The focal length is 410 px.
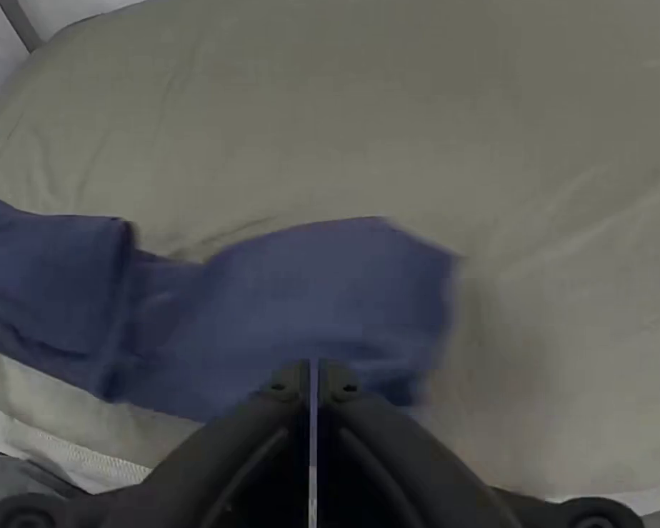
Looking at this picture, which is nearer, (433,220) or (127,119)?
(433,220)

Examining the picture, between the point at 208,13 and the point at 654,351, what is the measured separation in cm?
90.4

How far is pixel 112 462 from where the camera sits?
0.950 feet

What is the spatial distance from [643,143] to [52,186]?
0.71 meters

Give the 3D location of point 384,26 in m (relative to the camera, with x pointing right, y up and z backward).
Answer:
(0.080, 0.329, -0.499)

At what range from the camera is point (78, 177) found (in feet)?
1.53

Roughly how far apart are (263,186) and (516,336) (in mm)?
257

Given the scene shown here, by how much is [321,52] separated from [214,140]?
19.7 cm

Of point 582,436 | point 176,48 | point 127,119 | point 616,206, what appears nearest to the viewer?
point 582,436

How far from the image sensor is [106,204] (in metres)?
0.42

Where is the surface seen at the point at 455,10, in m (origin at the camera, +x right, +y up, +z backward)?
(0.188, 0.359, -0.490)

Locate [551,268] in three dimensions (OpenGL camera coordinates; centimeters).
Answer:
(16.1, -0.9, -27.2)

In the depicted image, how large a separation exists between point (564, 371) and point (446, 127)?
24.5 cm

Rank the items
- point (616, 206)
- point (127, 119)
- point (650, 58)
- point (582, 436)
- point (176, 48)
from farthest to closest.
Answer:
point (176, 48)
point (127, 119)
point (650, 58)
point (616, 206)
point (582, 436)

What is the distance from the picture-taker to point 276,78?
0.48 metres

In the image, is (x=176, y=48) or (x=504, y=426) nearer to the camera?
(x=504, y=426)

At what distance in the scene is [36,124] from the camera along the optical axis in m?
0.62

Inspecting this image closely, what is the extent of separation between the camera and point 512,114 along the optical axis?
35.5cm

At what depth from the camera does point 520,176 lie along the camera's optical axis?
1.044 ft

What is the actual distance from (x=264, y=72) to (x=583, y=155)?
40.3cm

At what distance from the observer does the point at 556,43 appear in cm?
39.9

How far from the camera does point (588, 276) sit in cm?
26.0

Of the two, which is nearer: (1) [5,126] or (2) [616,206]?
(2) [616,206]
